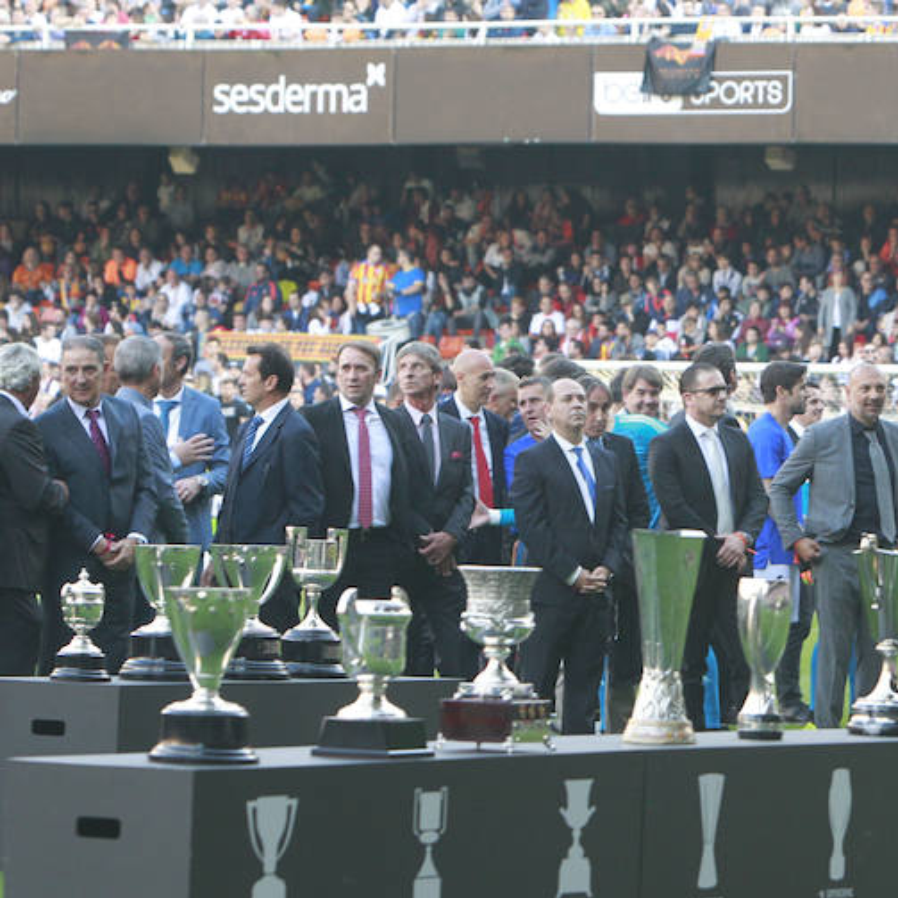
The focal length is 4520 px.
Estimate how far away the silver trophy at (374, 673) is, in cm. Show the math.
Endpoints: (374, 598), (374, 757)
True size ≈ 37.5 cm
Apparent size = 757 − 598 = 159 px
Distance from the camera = focal length × true size ÷ apparent size = 4520 × 37.5 ÷ 159 = 1066.0 cm
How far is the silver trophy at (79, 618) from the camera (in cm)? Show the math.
Endpoints: (84, 568), (84, 680)
True size ≈ 36.8 cm
Apparent size = 680 − 568 = 112 px
Distance from the camera = focal length × true size ÷ apparent size = 4520 × 36.8 ÷ 112 = 1485.1 cm
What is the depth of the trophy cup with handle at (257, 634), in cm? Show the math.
Endpoints: (246, 545), (247, 680)
True size ≈ 38.3 cm
Apparent size = √((247 − 246)² + (680 − 545)²) = 135 px
Distance from the camera = focal length × true size ÷ apparent size = 4520 × 38.3 ÷ 135 = 1282.3 cm
